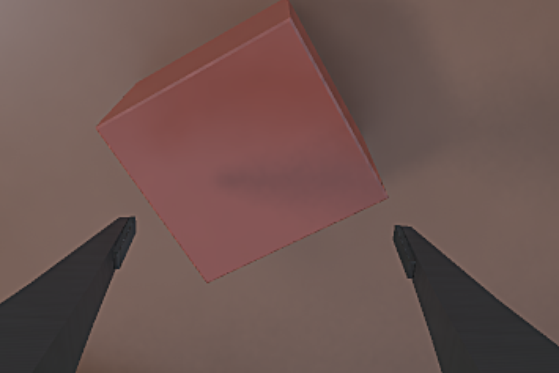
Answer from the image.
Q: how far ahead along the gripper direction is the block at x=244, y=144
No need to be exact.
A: 1 inch.
